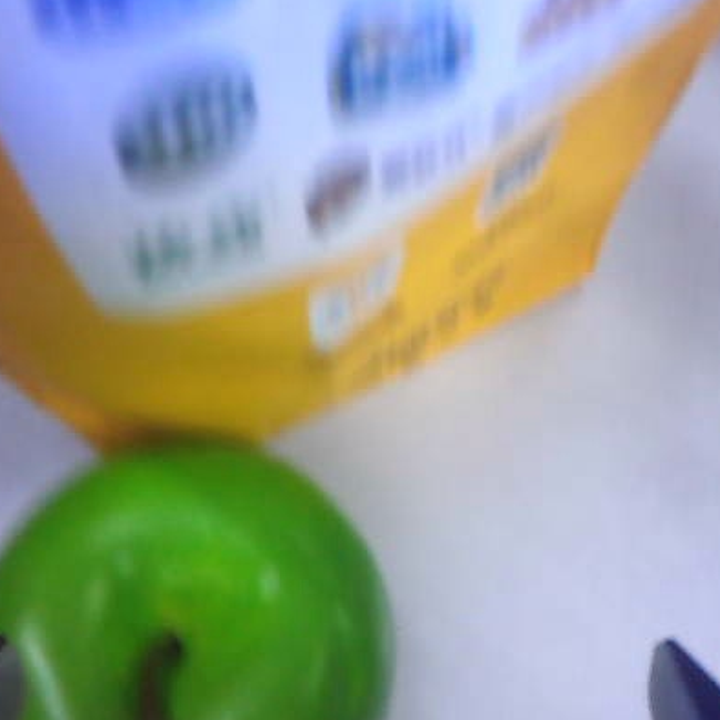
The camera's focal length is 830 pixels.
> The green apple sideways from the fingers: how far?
2.9 centimetres to the left
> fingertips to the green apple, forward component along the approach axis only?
3.5 centimetres
